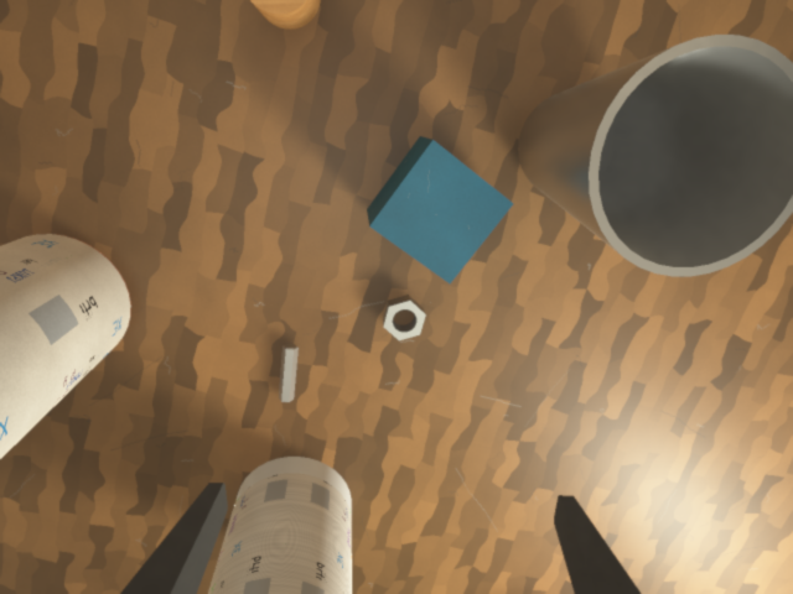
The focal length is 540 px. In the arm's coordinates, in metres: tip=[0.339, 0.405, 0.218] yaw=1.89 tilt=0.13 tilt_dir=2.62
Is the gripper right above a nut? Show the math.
Nut: pixel (407, 328)
Where the gripper would land: (368, 286)
Error right in the picture ≈ 0.021 m
Error up in the picture ≈ -0.021 m
Picture right, in the arm's axes = (cos(yaw), sin(yaw)) = (cos(1.89), sin(1.89)) = (-0.314, 0.949)
Picture up, in the arm's axes = (-sin(yaw), cos(yaw)) = (-0.949, -0.314)
Move = error right × picture right + error up × picture up = 0.021 × (-0.314, 0.949) + (-0.021) × (-0.949, -0.314) = (0.013, 0.027) m
Goal = tip + move = (0.339, 0.405) + (0.013, 0.027) = (0.352, 0.432) m
Distance to move = √(0.013² + 0.027²) = 0.030 m
Lined up (within 0.02 m)? 0.030 ≥ 0.02, so no
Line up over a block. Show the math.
Block: pixel (436, 209)
Where the gripper would land: (368, 286)
Error right in the picture ≈ 0.026 m
Error up in the picture ≈ 0.047 m
Picture right, in the arm's axes = (cos(yaw), sin(yaw)) = (cos(1.89), sin(1.89)) = (-0.314, 0.949)
Picture up, in the arm's axes = (-sin(yaw), cos(yaw)) = (-0.949, -0.314)
Move = error right × picture right + error up × picture up = 0.026 × (-0.314, 0.949) + 0.047 × (-0.949, -0.314) = (-0.053, 0.010) m
Goal = tip + move = (0.339, 0.405) + (-0.053, 0.010) = (0.286, 0.415) m
Distance to move = √((-0.053)² + 0.010²) = 0.054 m
Lined up before moving (within 0.02 m)? 0.054 ≥ 0.02, so no
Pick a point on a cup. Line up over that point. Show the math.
Cup: pixel (673, 154)
Where the gripper would land: (368, 286)
Error right in the picture ≈ 0.122 m
Error up in the picture ≈ 0.072 m
Picture right, in the arm's axes = (cos(yaw), sin(yaw)) = (cos(1.89), sin(1.89)) = (-0.314, 0.949)
Picture up, in the arm's axes = (-sin(yaw), cos(yaw)) = (-0.949, -0.314)
Move = error right × picture right + error up × picture up = 0.122 × (-0.314, 0.949) + 0.072 × (-0.949, -0.314) = (-0.107, 0.093) m
Goal = tip + move = (0.339, 0.405) + (-0.107, 0.093) = (0.232, 0.498) m
Distance to move = √((-0.107)² + 0.093²) = 0.142 m
Lined up before moving (within 0.02 m)? 0.142 ≥ 0.02, so no
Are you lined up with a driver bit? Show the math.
Driver bit: pixel (288, 373)
Where the gripper would land: (368, 286)
Error right in the picture ≈ -0.041 m
Error up in the picture ≈ -0.045 m
Picture right, in the arm's axes = (cos(yaw), sin(yaw)) = (cos(1.89), sin(1.89)) = (-0.314, 0.949)
Picture up, in the arm's axes = (-sin(yaw), cos(yaw)) = (-0.949, -0.314)
Move = error right × picture right + error up × picture up = -0.041 × (-0.314, 0.949) + (-0.045) × (-0.949, -0.314) = (0.056, -0.025) m
Goal = tip + move = (0.339, 0.405) + (0.056, -0.025) = (0.395, 0.380) m
Distance to move = √(0.056² + (-0.025)²) = 0.061 m
Lined up (within 0.02 m)? 0.061 ≥ 0.02, so no
